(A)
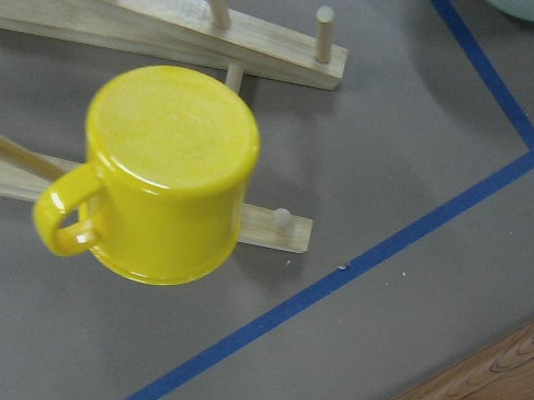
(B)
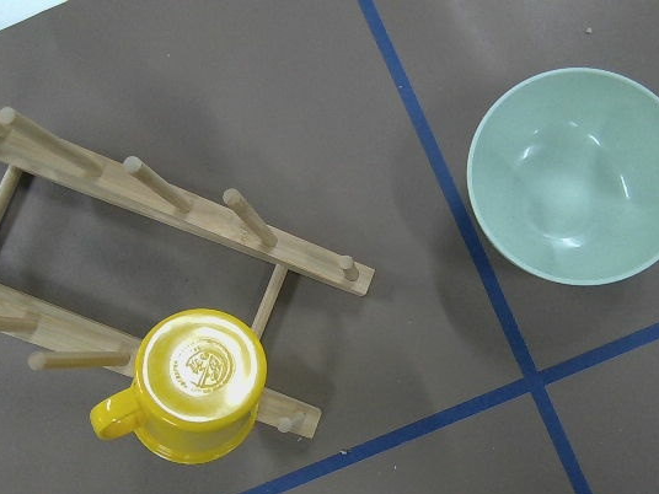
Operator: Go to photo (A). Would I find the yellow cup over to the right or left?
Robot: Left.
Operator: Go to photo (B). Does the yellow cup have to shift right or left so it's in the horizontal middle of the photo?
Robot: Right.
